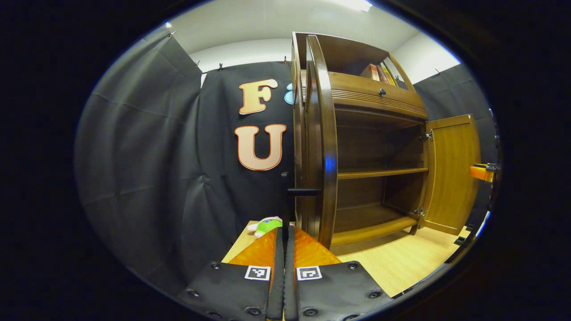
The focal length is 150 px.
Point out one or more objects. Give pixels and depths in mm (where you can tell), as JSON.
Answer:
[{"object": "green plush toy", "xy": [267, 225], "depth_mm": 604}, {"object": "wooden floor", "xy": [401, 263]}]

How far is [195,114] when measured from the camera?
2.441ft

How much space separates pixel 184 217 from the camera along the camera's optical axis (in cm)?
57.7

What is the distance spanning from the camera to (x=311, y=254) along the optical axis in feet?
0.267

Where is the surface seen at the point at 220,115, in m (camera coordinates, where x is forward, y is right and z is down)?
(0.865, -0.445, -0.371)

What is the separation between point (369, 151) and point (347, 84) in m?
0.490

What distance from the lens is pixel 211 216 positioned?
0.763 meters

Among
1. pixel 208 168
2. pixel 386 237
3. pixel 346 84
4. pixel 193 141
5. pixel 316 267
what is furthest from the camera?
pixel 208 168

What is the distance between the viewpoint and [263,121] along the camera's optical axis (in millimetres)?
848

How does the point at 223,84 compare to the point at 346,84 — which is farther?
the point at 223,84

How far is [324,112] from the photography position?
0.136 meters

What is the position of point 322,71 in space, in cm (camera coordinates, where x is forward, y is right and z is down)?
(13.7, 4.6, -12.7)

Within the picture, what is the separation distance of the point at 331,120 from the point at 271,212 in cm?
87.8

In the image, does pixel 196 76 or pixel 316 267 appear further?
pixel 196 76

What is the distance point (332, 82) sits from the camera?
36.7cm

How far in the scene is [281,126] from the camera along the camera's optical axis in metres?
0.829

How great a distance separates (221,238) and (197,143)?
741 mm

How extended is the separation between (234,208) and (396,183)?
1.046 meters
